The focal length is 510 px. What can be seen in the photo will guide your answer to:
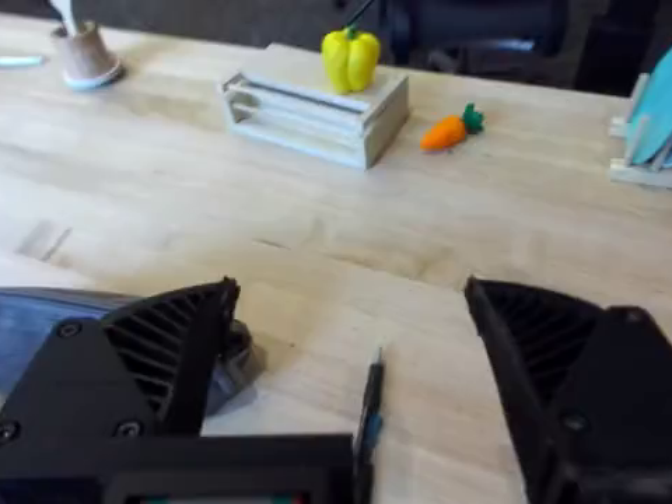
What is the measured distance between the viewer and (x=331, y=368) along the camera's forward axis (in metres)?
0.42

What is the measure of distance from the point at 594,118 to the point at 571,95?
5.0cm

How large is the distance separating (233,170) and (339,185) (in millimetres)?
124

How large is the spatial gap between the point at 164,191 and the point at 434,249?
298mm

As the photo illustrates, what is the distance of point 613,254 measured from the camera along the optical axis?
465 millimetres

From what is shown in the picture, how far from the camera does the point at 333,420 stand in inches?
15.50

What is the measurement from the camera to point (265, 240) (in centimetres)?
50.6

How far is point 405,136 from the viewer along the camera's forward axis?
60.1 centimetres

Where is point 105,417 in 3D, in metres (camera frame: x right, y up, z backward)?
(-0.050, -0.036, -0.113)

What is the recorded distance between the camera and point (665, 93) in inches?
18.86

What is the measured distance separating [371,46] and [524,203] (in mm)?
226

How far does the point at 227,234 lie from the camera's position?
514 millimetres

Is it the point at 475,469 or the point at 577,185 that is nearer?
the point at 475,469

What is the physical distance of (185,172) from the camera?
577 millimetres

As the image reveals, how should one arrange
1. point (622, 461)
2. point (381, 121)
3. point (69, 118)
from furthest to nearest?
point (69, 118) → point (381, 121) → point (622, 461)

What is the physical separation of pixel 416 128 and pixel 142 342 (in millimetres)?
523

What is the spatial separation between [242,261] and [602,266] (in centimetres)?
33.1

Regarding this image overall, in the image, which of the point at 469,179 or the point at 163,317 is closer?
the point at 163,317

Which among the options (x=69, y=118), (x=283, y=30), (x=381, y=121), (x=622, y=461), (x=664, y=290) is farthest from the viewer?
(x=283, y=30)

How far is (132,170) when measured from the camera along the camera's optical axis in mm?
588

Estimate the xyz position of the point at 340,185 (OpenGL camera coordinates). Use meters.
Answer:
(0.005, 0.072, -0.552)

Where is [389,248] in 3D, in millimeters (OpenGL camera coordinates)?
(52, 3, -492)

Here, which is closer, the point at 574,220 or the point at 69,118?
the point at 574,220
